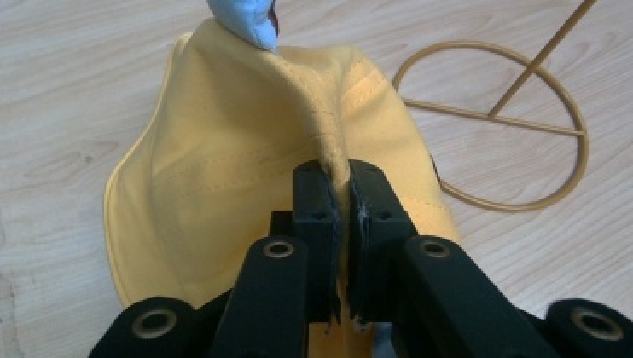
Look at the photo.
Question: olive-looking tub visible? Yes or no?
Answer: No

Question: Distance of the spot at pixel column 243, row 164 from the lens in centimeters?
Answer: 14.5 centimeters

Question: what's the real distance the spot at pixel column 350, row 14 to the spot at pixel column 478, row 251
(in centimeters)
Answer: 22.8 centimeters

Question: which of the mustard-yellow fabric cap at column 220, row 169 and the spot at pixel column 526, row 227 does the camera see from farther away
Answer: The spot at pixel column 526, row 227

